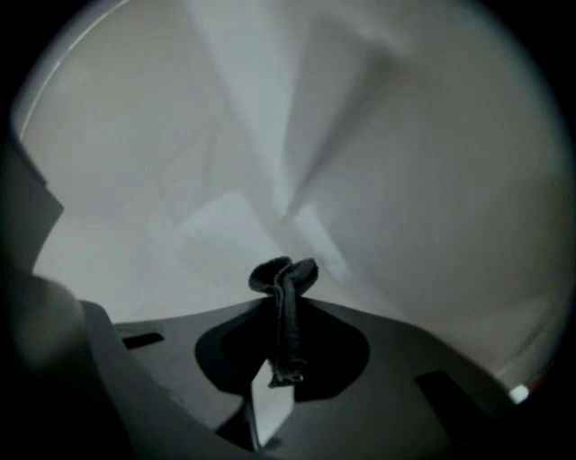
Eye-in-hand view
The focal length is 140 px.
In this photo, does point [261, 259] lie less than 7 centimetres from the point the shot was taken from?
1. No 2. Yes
1
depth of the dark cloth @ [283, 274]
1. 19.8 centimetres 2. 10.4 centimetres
2
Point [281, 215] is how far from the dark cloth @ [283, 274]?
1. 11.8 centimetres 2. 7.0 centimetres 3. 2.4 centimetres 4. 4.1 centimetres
2
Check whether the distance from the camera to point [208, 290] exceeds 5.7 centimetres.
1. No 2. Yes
2
